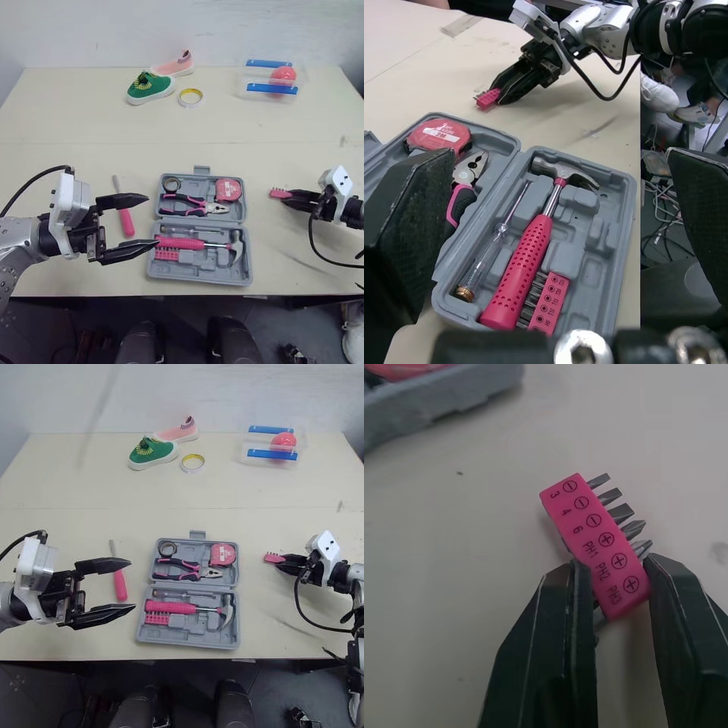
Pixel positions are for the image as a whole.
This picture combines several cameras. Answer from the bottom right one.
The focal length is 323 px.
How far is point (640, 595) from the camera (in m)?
0.091
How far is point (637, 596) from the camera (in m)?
0.091
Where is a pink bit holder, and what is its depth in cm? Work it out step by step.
Location: (598, 546)
Edge pixels: (562, 480), (633, 607)
Size in the image = sqrt((633 - 562)**2 + (607 - 480)**2) = 145 px
Real size ~ 4.6 cm
Distance from the camera = focal length * real size / size in the image = 323 * 4.6 / 145 = 10.2 cm
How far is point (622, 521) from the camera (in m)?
0.111
